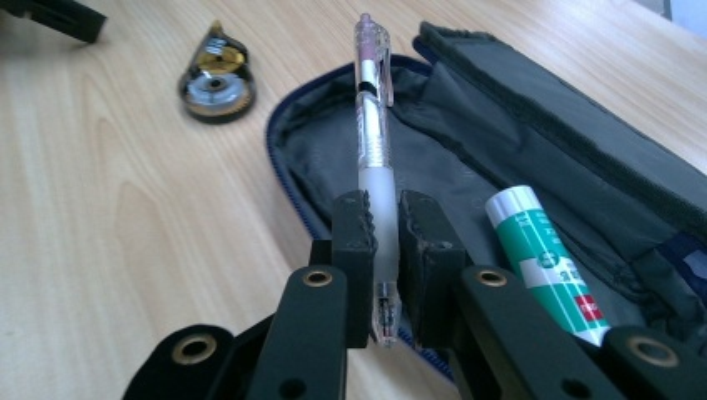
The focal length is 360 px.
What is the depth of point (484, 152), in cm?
21.1
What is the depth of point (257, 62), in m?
0.271
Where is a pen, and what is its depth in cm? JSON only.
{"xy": [374, 82], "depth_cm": 14.7}
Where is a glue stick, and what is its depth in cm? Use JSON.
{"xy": [536, 252], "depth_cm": 16.2}
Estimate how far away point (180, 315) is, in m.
0.168
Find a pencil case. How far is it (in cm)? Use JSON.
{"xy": [497, 129], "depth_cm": 20.3}
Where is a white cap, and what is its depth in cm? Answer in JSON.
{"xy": [514, 200], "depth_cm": 17.5}
